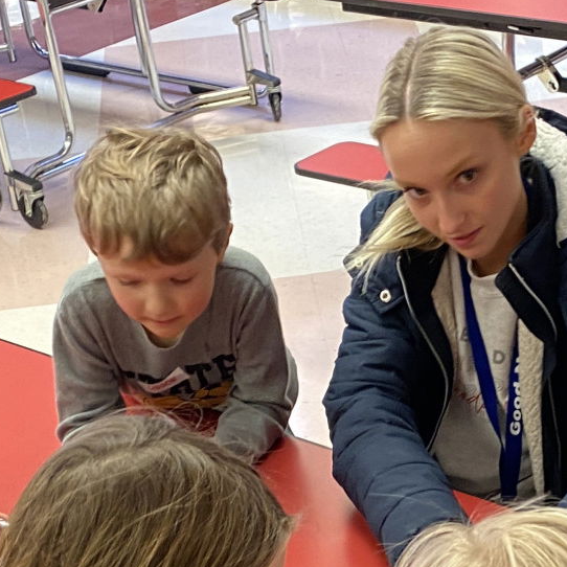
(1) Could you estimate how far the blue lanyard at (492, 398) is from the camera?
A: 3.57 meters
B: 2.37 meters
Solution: B
